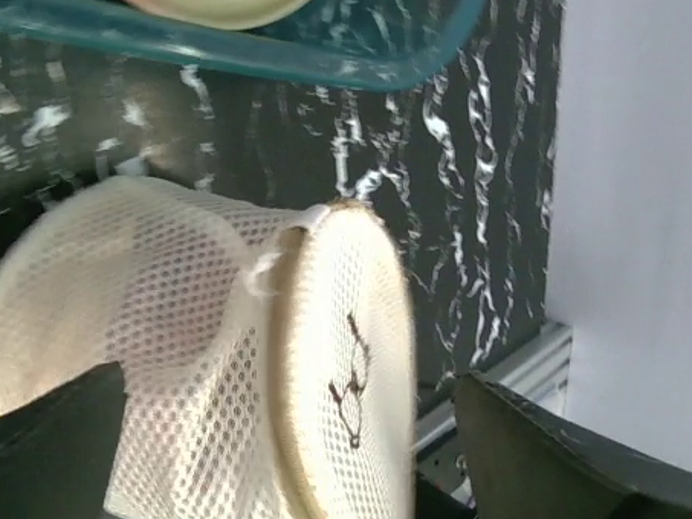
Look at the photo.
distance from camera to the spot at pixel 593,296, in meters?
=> approximately 0.677 m
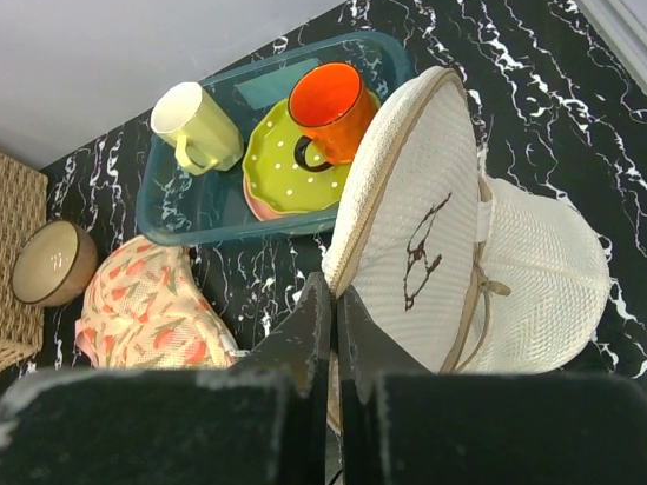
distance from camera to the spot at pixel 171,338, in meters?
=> approximately 0.534 m
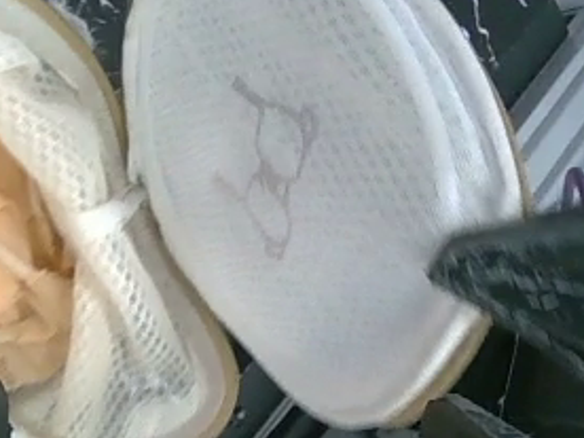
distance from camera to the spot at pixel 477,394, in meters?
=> approximately 0.402 m
